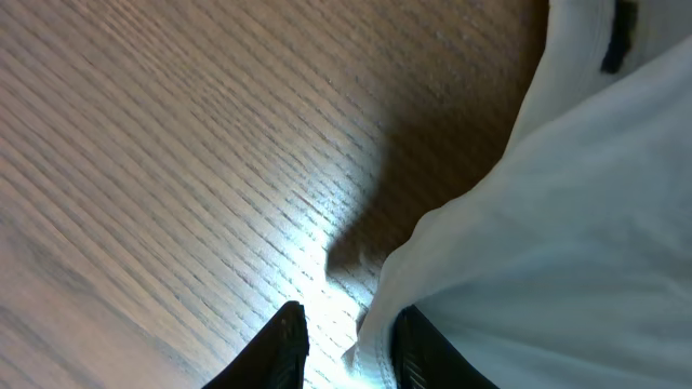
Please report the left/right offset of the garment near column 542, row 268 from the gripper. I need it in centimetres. 5.2 centimetres to the right, approximately.
